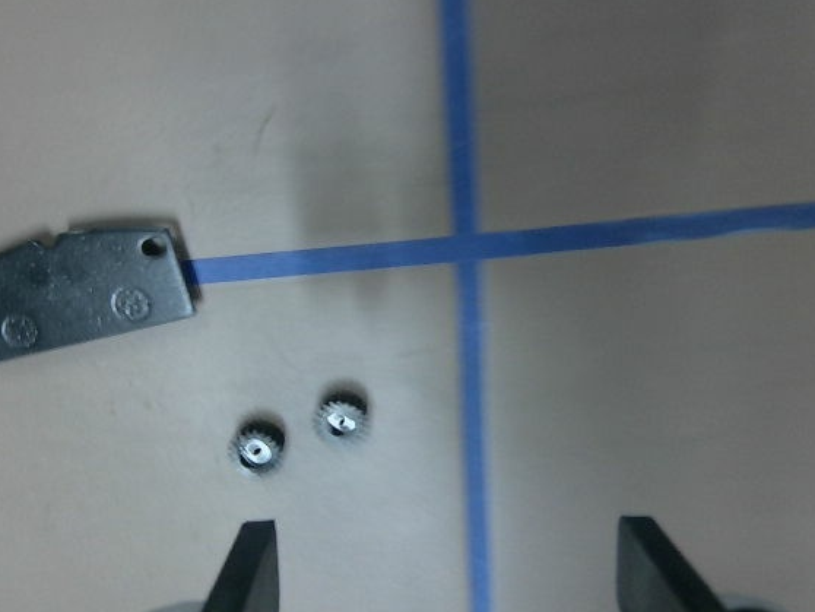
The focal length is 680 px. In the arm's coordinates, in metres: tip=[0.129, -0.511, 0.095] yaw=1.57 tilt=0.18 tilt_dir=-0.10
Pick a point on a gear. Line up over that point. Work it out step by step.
Gear: at (341, 414)
Going straight down, the gripper lands at: (428, 367)
Offset right in the picture: about -0.036 m
Offset up in the picture: about -0.020 m
Picture right, in the arm's axes = (cos(yaw), sin(yaw)) = (cos(1.57), sin(1.57)) = (0.001, 1.000)
Picture up, in the arm's axes = (-sin(yaw), cos(yaw)) = (-1.000, 0.001)
Move = offset right * picture right + offset up * picture up = -0.036 * (0.001, 1.000) + (-0.020) * (-1.000, 0.001) = (0.020, -0.036) m
New position = tip + move = (0.129, -0.511) + (0.020, -0.036) = (0.149, -0.547) m
Length of the move = sqrt(0.020^2 + (-0.036)^2) = 0.041 m
Lined up before the move (within 0.02 m)? 0.041 >= 0.02, so no
